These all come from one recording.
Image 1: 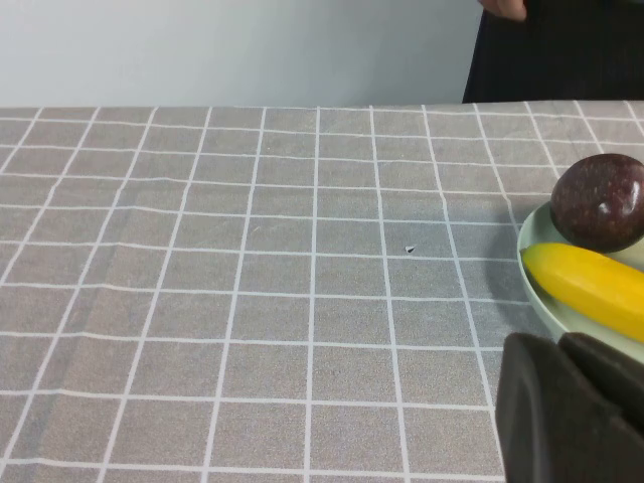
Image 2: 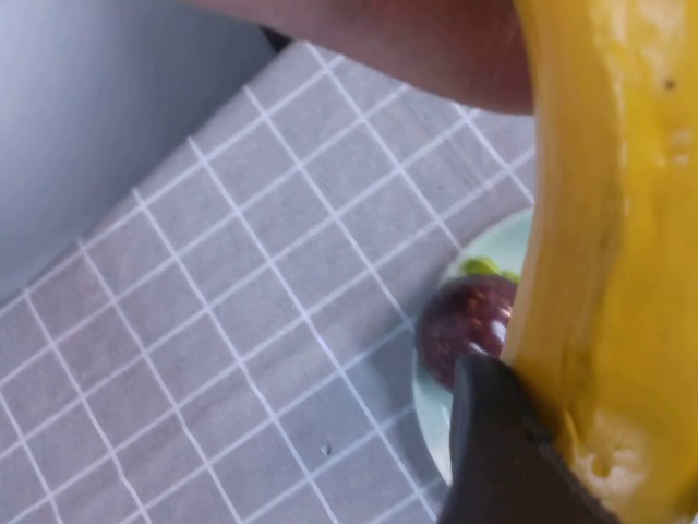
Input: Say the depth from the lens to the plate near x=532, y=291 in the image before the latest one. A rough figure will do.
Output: about 38 centimetres
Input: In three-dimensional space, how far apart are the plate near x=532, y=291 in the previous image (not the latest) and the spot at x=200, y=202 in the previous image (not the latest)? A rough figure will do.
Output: about 24 centimetres
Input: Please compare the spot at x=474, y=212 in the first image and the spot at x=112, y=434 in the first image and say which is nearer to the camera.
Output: the spot at x=112, y=434 in the first image
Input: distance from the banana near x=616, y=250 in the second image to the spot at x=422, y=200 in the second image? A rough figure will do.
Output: about 32 centimetres
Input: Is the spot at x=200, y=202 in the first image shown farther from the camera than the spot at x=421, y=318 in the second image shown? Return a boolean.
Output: true
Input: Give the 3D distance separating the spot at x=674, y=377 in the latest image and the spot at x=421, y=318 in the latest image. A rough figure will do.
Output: about 25 centimetres
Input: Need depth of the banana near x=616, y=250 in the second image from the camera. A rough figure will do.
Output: about 8 centimetres
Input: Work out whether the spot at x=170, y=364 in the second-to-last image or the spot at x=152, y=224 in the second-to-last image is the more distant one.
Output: the spot at x=152, y=224 in the second-to-last image
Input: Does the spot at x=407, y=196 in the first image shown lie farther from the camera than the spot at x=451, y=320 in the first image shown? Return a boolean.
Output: true
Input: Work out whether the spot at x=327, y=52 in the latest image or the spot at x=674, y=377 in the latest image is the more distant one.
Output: the spot at x=327, y=52 in the latest image
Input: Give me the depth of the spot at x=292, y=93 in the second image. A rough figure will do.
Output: about 43 centimetres
